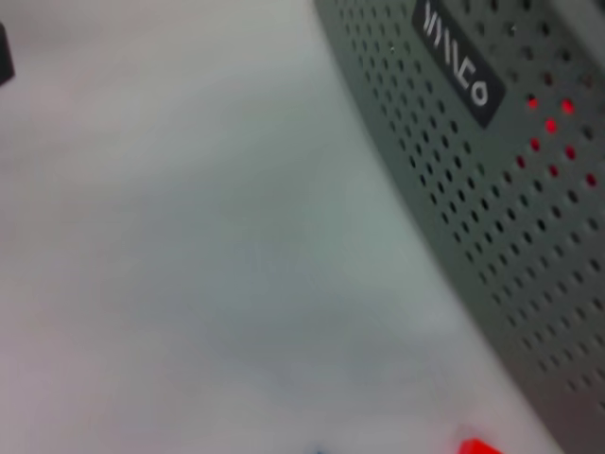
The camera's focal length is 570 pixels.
pixel (115,357) z-depth	258 mm
pixel (497,95) distance from lens	195 mm
pixel (124,41) z-depth	334 mm
camera proximity pixel (229,305) vs pixel (56,26)	pixel (229,305)
